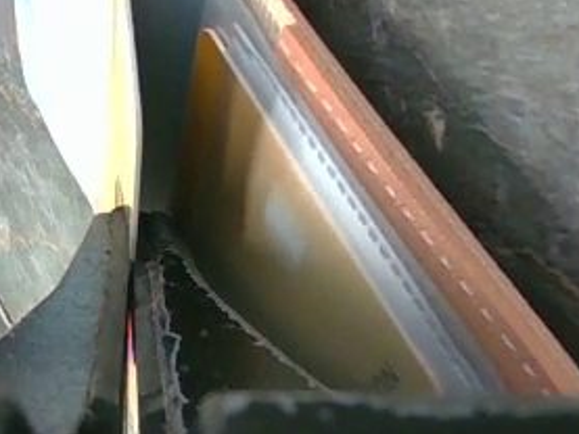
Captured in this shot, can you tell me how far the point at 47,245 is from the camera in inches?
10.88

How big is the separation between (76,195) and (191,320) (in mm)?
141

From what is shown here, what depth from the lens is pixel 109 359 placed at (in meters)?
0.086

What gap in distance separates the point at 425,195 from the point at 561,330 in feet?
0.060

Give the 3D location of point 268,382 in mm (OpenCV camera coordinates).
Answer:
(-2, 15, 83)

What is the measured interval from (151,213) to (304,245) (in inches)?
1.42

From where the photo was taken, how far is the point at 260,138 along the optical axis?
0.381 ft

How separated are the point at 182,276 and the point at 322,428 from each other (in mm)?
79

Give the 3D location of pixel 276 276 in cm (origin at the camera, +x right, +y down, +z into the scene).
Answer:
(-0.2, 0.8, 12.0)

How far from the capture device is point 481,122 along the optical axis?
94 mm

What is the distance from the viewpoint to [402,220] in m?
0.099

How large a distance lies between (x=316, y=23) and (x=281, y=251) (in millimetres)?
29

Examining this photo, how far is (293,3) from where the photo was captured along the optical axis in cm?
10.7

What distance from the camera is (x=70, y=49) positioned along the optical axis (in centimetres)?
17.7

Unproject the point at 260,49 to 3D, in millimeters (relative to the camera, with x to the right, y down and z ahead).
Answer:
(-4, -21, 112)

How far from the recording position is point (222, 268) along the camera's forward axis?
13.4 cm

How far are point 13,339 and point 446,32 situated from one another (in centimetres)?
5.4

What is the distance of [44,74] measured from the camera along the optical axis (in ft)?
0.637
